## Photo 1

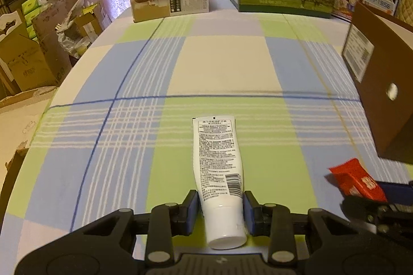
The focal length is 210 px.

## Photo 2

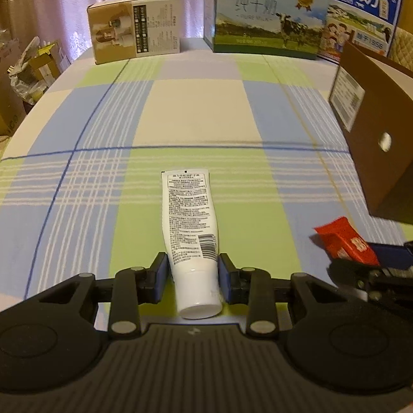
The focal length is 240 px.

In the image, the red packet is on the right.
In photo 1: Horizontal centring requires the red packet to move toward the left.
